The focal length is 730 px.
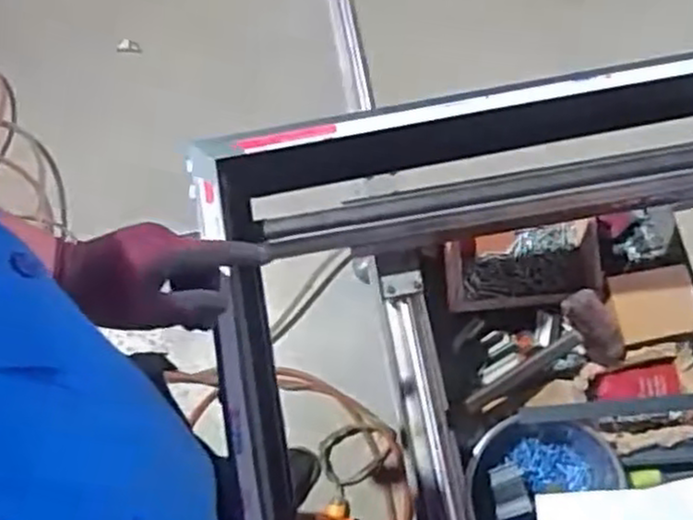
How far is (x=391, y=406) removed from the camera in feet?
5.422

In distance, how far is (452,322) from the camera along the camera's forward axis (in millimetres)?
1110

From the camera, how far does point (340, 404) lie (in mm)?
1665

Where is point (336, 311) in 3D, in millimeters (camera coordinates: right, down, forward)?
(-22, 123, 1740)

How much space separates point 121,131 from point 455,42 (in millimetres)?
1080

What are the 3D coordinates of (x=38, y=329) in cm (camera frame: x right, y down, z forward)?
(-14.2, 3.2, 35.3)

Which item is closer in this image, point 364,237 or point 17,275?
point 17,275

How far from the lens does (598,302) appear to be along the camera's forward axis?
1.018 m

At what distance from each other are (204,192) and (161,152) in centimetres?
159.9

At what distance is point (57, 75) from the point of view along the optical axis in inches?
88.77

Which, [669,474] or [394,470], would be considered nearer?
[669,474]

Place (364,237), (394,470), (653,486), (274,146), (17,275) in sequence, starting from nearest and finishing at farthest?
1. (17,275)
2. (274,146)
3. (364,237)
4. (653,486)
5. (394,470)

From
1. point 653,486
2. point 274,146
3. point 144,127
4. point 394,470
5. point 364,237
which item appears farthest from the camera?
point 144,127

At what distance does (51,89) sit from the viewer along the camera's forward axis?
2.250 m

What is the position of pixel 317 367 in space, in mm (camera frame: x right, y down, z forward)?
(-64, 249, 1715)

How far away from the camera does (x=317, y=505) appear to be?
5.210 feet

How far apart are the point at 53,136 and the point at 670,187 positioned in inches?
73.99

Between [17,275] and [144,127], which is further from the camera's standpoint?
[144,127]

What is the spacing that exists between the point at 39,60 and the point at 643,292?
1914mm

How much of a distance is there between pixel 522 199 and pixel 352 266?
0.929 meters

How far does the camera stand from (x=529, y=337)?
3.560ft

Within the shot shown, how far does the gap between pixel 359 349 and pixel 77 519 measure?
1.368 m

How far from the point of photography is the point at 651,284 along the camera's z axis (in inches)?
41.56
